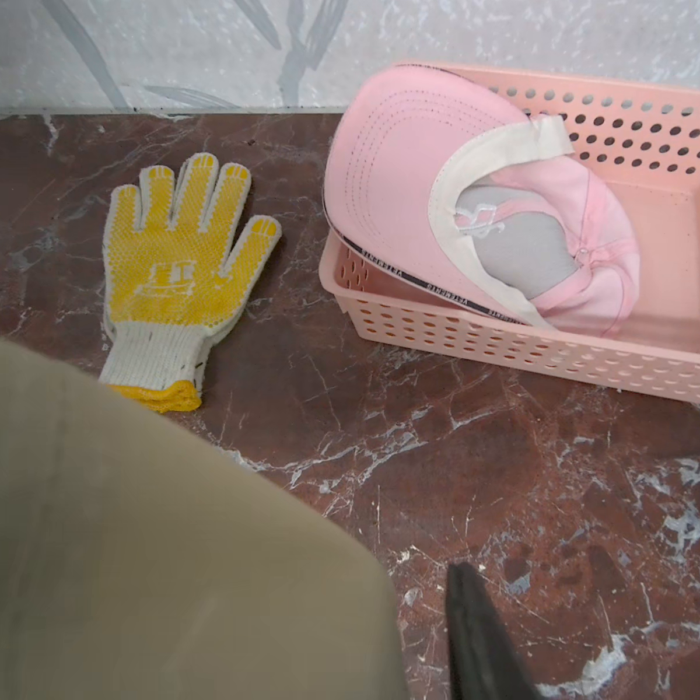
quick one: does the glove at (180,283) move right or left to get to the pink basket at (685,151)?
right
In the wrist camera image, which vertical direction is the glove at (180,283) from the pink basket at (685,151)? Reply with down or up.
down
